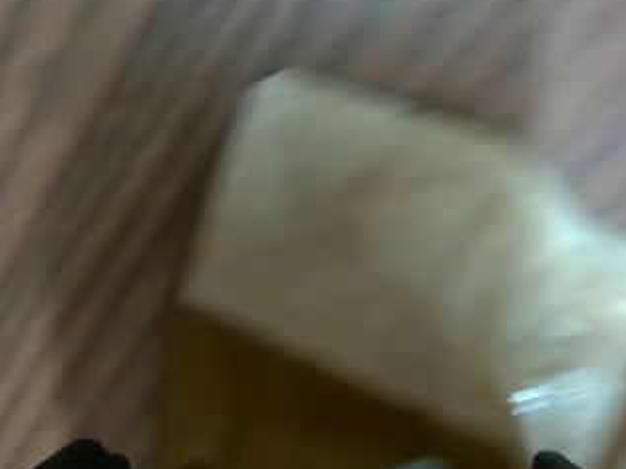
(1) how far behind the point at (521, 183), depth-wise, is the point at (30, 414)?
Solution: Approx. 2.9 cm.
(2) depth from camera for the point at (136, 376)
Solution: Approx. 13.3 cm.
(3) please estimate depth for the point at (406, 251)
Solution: Approx. 10.6 cm.
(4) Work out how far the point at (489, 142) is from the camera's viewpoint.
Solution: Approx. 11.4 cm.
